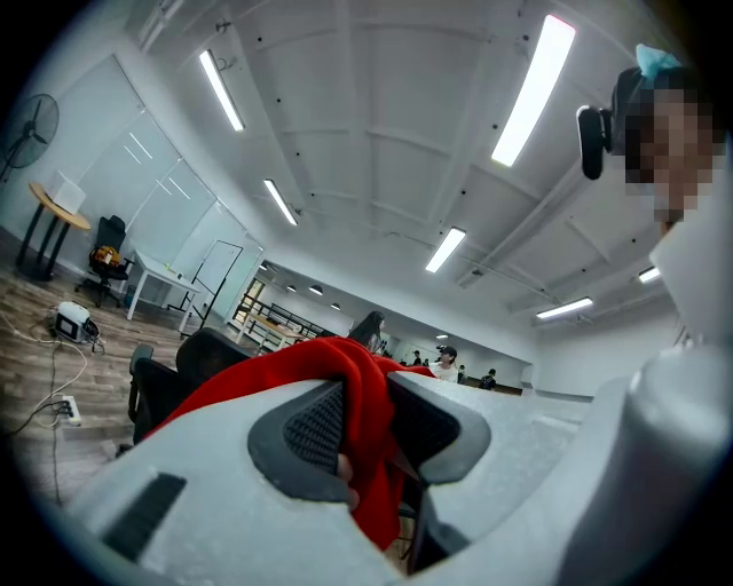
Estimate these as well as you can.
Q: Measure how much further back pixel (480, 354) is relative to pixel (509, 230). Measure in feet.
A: Something like 8.0 ft.
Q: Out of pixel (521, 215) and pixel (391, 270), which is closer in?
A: Pixel (521, 215) is nearer.
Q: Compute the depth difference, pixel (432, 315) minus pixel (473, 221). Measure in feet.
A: 5.0 ft more distance.
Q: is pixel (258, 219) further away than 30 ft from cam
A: No
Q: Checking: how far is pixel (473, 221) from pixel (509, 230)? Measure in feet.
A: 2.2 ft or so.
